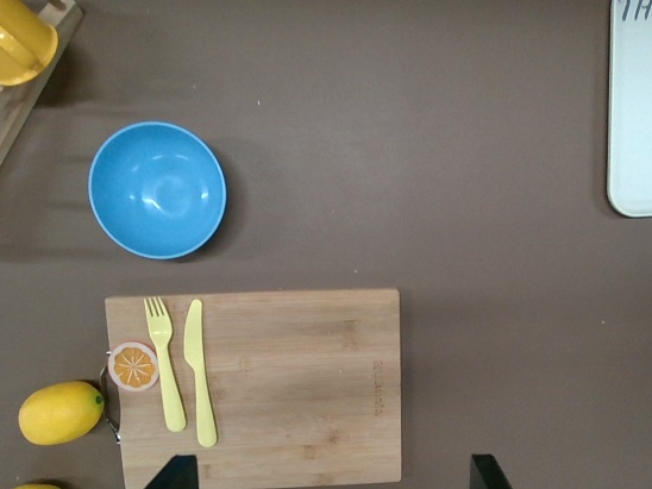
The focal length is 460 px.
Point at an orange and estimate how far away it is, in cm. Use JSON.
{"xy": [135, 371], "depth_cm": 51.8}
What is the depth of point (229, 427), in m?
0.536
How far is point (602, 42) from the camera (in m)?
0.513
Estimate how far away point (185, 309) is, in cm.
51.4
